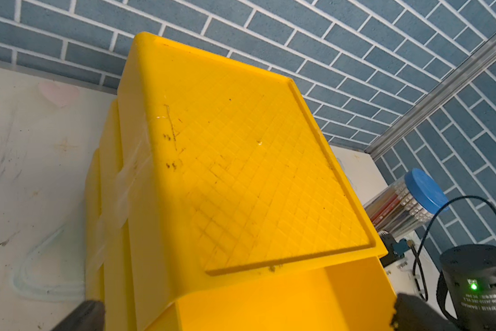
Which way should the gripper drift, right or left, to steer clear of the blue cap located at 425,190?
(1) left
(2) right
(1) left
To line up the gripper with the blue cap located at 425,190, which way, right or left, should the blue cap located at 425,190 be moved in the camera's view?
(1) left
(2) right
(1) left
